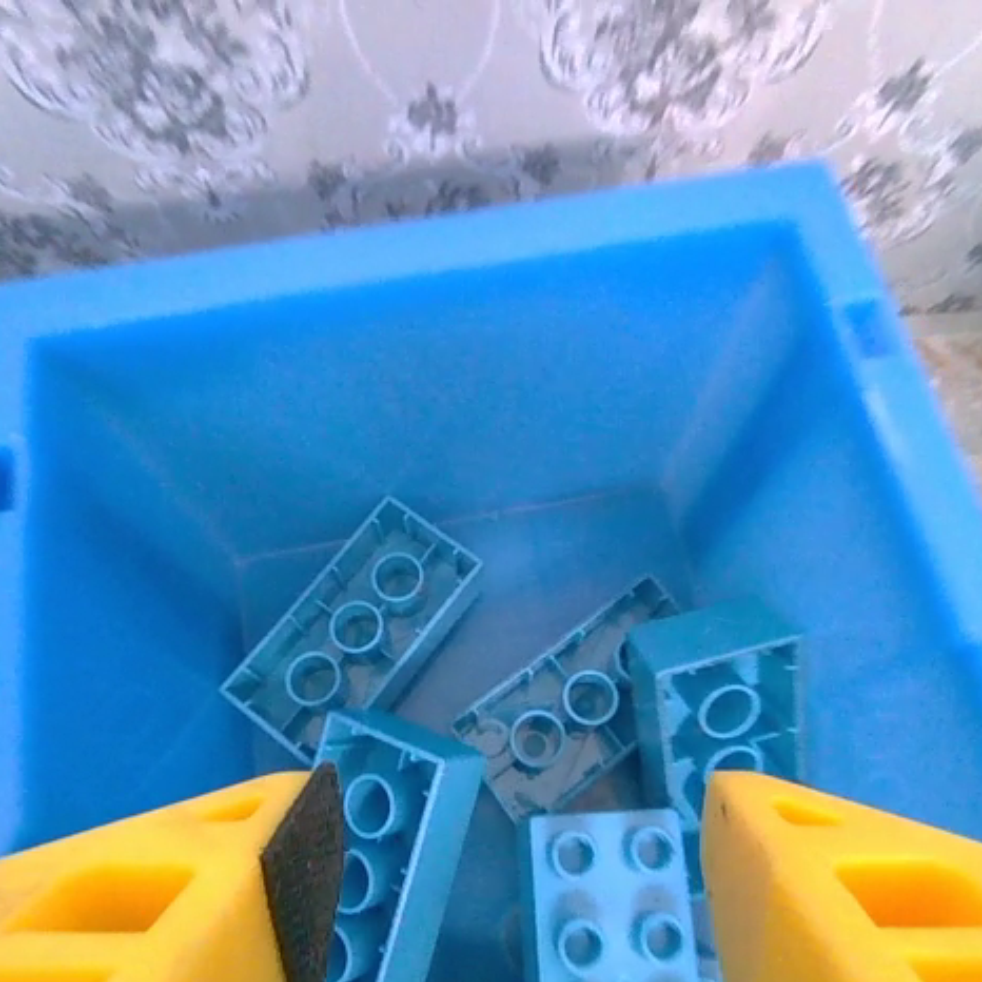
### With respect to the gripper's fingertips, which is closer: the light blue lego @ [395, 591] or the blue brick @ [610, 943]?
the blue brick

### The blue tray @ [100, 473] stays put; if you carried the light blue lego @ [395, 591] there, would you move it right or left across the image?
left

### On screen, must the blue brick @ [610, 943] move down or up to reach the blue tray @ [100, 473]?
up

